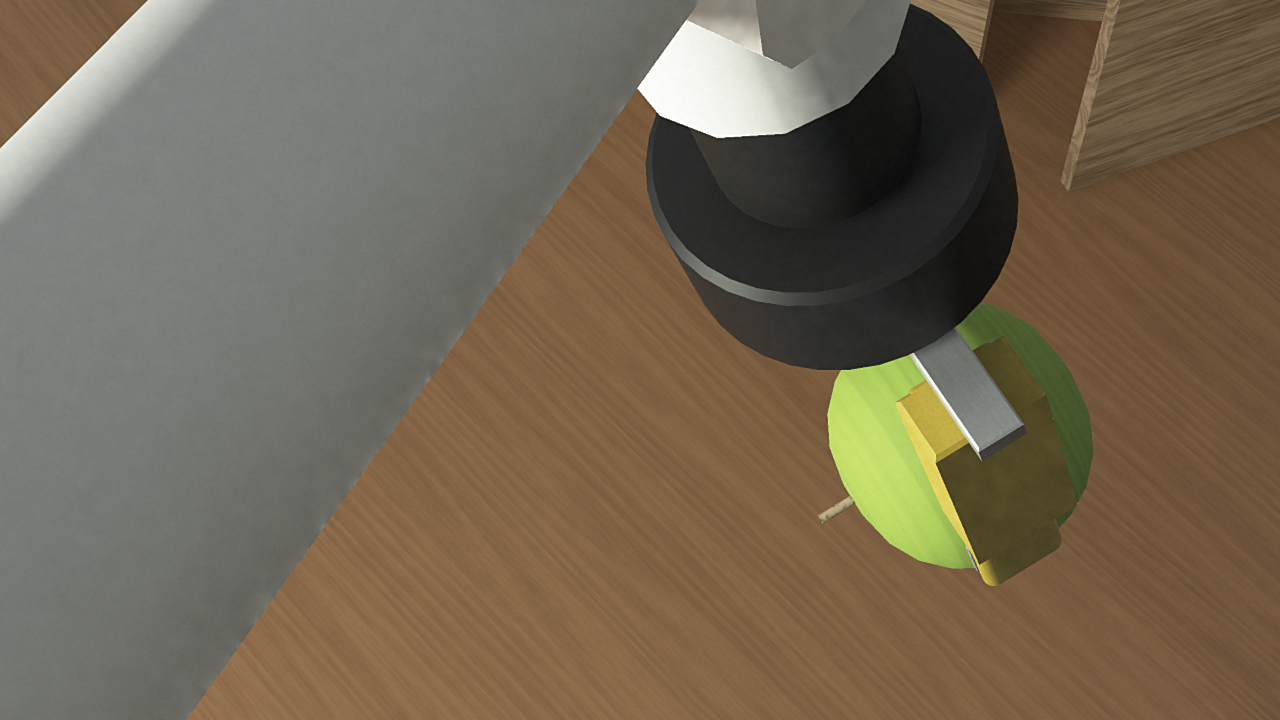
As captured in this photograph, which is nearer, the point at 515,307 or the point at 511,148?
the point at 511,148

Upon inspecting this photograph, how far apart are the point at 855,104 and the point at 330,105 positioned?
0.554 ft

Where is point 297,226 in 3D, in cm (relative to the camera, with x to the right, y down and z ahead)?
(-3.5, -1.4, 22.2)

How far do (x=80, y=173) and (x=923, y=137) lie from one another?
23.1 centimetres

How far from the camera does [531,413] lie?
1.710 metres

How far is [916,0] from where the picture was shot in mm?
1784

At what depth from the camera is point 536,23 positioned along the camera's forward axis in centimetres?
25.4

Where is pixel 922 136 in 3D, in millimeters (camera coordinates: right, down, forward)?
(55, -44, 418)

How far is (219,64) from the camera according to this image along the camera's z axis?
0.756 feet

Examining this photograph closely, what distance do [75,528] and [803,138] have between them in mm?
211

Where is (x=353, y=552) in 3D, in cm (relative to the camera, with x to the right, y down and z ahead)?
(-21.9, 14.7, 163.8)

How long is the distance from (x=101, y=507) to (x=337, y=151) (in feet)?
0.163

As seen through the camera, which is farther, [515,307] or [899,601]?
[515,307]

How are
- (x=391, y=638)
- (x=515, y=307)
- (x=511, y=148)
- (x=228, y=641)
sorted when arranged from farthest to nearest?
(x=515, y=307) > (x=391, y=638) > (x=511, y=148) > (x=228, y=641)

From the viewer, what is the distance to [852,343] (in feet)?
1.403

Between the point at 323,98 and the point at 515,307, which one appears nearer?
the point at 323,98

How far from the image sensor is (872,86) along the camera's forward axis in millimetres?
384

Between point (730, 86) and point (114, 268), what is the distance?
166 mm

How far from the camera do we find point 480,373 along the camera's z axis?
1.732m

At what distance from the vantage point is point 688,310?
1768 mm

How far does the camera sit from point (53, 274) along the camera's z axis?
8.22 inches

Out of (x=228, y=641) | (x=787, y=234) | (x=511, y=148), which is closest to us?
(x=228, y=641)

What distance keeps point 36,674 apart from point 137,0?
1.852 m
